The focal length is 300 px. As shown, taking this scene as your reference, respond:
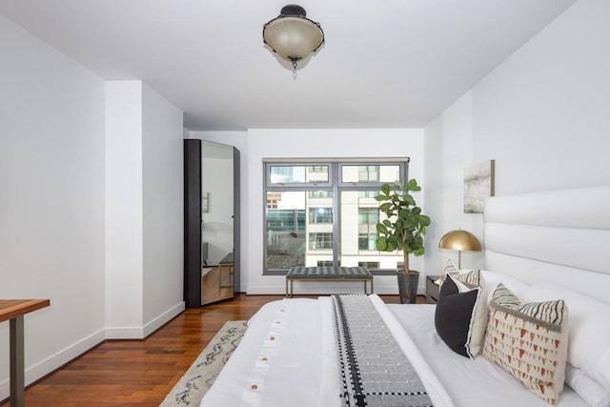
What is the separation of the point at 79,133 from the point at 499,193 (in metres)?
3.65

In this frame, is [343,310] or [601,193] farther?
[343,310]

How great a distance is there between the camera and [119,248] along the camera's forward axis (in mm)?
2939

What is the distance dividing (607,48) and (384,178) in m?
3.07

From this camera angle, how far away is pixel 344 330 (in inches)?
66.0

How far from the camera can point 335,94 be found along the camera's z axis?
3.18m

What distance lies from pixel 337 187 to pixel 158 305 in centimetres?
284

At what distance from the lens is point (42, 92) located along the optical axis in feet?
7.41

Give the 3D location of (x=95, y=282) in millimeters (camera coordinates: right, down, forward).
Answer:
(-1975, 747, 2803)

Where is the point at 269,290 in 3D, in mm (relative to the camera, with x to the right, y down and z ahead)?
(-537, 1303, 4461)

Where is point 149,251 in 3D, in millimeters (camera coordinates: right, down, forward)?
(-1614, 494, 3076)

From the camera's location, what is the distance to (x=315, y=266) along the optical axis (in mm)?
4555

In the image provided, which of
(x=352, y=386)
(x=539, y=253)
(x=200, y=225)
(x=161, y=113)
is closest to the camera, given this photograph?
(x=352, y=386)

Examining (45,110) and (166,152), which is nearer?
(45,110)

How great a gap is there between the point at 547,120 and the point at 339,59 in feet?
5.05

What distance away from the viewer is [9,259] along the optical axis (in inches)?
79.0

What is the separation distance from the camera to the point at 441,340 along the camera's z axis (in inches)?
65.7

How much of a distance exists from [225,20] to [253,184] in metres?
2.74

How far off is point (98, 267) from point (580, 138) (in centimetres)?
387

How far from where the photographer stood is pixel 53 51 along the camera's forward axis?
2354 millimetres

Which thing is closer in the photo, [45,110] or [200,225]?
[45,110]

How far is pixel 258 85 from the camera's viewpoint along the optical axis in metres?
2.95

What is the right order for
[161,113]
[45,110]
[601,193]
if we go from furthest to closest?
[161,113]
[45,110]
[601,193]
